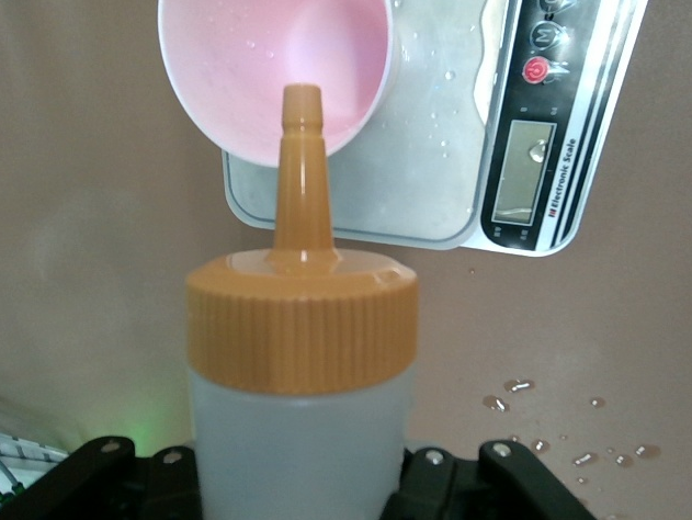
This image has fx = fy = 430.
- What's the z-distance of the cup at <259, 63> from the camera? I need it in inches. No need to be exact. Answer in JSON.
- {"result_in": 7}
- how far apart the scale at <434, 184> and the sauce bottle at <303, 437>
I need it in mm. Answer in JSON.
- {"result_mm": 167}
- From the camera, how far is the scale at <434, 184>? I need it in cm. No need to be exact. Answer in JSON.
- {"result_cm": 22}
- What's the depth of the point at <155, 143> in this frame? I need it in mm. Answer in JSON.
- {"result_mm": 290}
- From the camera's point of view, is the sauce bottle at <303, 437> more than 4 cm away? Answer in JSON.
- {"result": true}
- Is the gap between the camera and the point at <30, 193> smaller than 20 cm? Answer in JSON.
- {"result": false}
